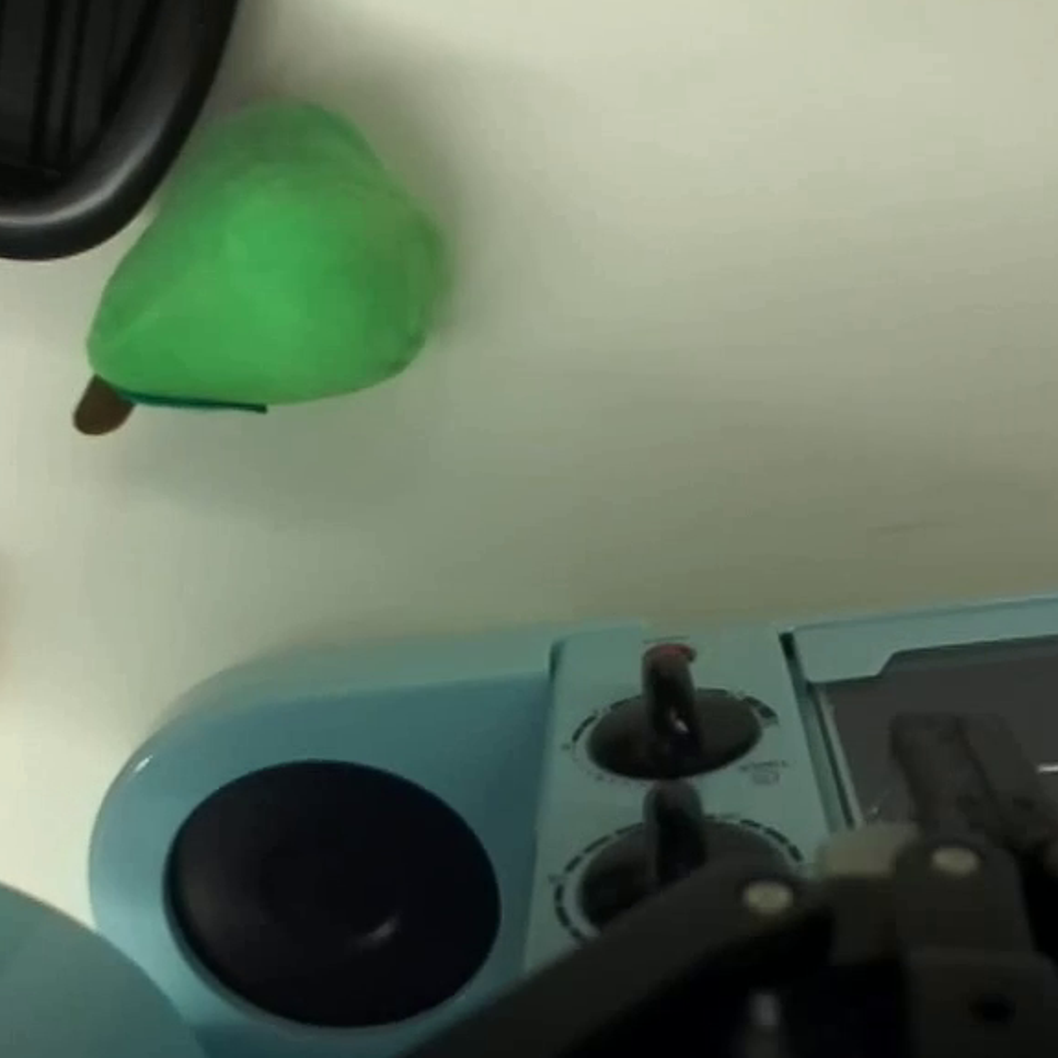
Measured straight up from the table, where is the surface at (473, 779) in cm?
roughly 4.5 centimetres
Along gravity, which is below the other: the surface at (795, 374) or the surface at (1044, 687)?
the surface at (795, 374)
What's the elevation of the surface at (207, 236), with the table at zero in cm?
roughly 5.9 centimetres
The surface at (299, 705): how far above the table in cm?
roughly 4.4 centimetres
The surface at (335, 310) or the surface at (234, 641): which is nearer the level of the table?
the surface at (234, 641)
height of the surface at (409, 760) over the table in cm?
roughly 4.5 centimetres
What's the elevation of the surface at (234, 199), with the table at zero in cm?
roughly 6.1 centimetres
